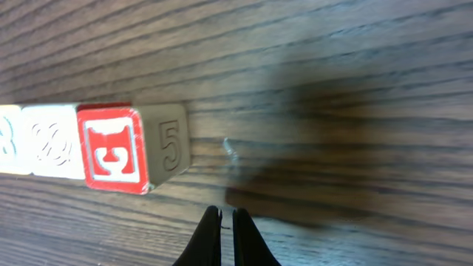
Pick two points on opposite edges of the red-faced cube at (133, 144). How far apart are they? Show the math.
Physical span ≈ 3.0 cm
Edge pixels: (131, 107), (137, 192)
Span in the image = √((137 − 131)² + (192 − 107)²) = 85 px
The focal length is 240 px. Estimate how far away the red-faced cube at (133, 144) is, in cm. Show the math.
Distance = focal length × physical span / span in the image = 240 × 3.0 / 85 = 8.5 cm
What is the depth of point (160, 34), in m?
0.105
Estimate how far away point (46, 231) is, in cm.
15.4
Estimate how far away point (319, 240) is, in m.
0.096
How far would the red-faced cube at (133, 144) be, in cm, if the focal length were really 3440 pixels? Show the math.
Distance = focal length × physical span / span in the image = 3440 × 3.0 / 85 = 121.4 cm
